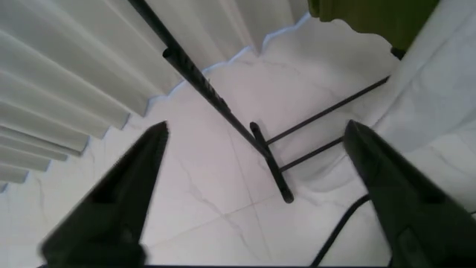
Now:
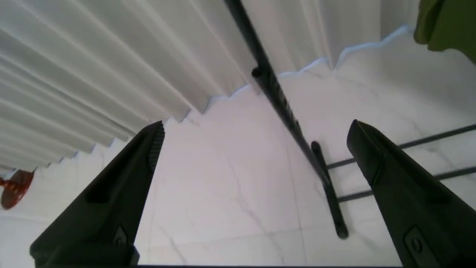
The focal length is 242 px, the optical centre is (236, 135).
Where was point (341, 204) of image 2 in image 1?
[283, 173]
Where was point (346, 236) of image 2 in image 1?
[292, 199]
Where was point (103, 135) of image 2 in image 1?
[38, 158]
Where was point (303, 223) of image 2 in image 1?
[254, 198]
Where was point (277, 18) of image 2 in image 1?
[197, 13]
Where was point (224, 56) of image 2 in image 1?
[153, 56]
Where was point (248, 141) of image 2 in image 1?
[193, 134]
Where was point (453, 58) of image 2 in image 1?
[351, 32]
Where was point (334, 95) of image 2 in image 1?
[263, 78]
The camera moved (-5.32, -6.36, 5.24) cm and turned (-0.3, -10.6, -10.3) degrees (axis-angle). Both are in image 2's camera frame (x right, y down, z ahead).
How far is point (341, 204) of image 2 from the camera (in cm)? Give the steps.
Same point in image 1: (283, 173)
Lens distortion: small
Corrected for the turn = (283, 173) rotated by (0.3, 10.6, 10.3) degrees = (323, 186)
Shift in x = 323 - 341 = -18 px
Pixels from centre = 323 - 236 = 87 px
Depth = (focal length * move right - pixels from centre * move ahead) / shift = (242 * (-5.32) - 87 * 5.24) / (-18) = (-1287.44 - 455.88) / (-18) = -1743.32 / (-18) = 96.9 cm
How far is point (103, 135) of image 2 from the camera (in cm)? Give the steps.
Same point in image 1: (38, 158)
Lens distortion: too large to triangulate
Estimated depth ~ 173.2 cm
